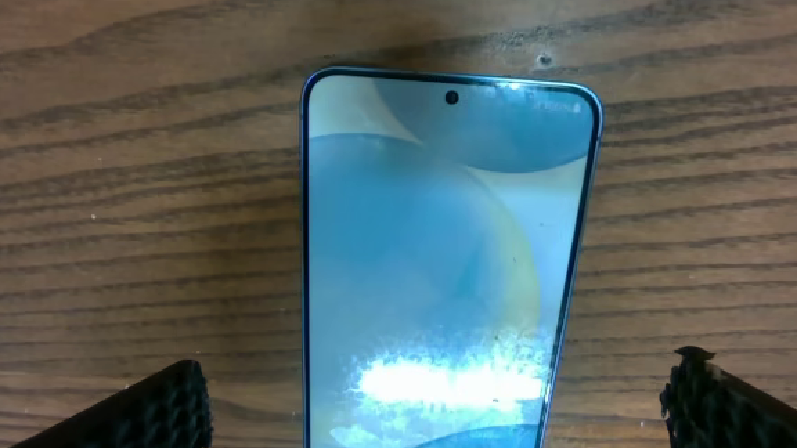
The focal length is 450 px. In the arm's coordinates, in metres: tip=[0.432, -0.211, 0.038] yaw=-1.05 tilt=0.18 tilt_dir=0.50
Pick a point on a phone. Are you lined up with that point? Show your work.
Phone: at (449, 156)
Going straight down, the gripper lands at: (421, 312)
Offset right in the image: about 0.007 m
Offset up in the image: about 0.044 m
Image right, in the arm's axes = (cos(yaw), sin(yaw)) = (cos(-1.05), sin(-1.05)) = (0.498, -0.867)
Image up, in the arm's axes = (-sin(yaw), cos(yaw)) = (0.867, 0.498)
Move = offset right * image right + offset up * image up = 0.007 * (0.498, -0.867) + 0.044 * (0.867, 0.498) = (0.042, 0.016) m
Target = tip + move = (0.432, -0.211) + (0.042, 0.016) = (0.474, -0.195) m
Distance to move = sqrt(0.042^2 + 0.016^2) = 0.045 m
Lined up (within 0.02 m)? 0.045 >= 0.02, so no
